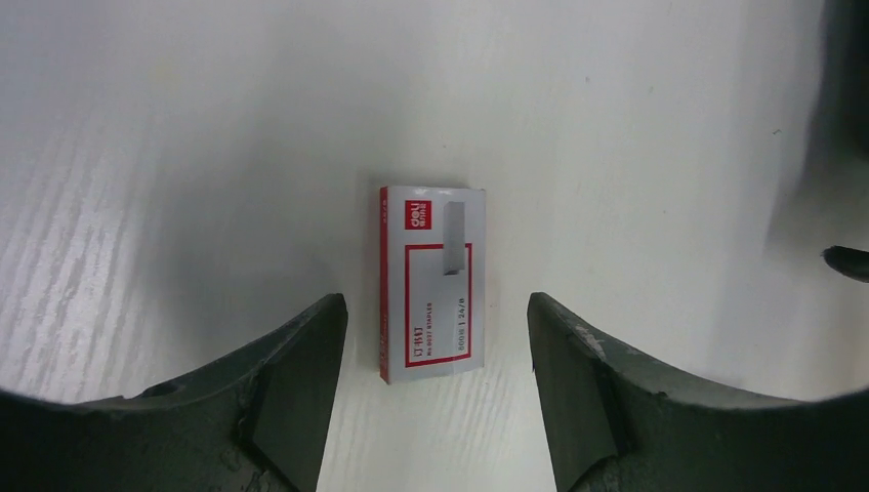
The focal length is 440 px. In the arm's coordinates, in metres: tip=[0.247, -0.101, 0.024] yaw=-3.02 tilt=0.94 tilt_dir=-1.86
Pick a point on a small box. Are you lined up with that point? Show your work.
Small box: pixel (432, 217)
Spot straight below the gripper: (427, 300)
Gap right in the picture ≈ 0.003 m
Gap up in the picture ≈ 0.029 m
Picture right, in the arm's axes = (cos(yaw), sin(yaw)) = (cos(-3.02), sin(-3.02)) = (-0.993, -0.121)
Picture up, in the arm's axes = (-sin(yaw), cos(yaw)) = (0.121, -0.993)
Move = gap right × picture right + gap up × picture up = 0.003 × (-0.993, -0.121) + 0.029 × (0.121, -0.993) = (0.001, -0.029) m
Goal = tip + move = (0.247, -0.101) + (0.001, -0.029) = (0.248, -0.130) m
Distance to move = √(0.001² + (-0.029)²) = 0.029 m
Lined up (within 0.02 m)? 0.029 ≥ 0.02, so no
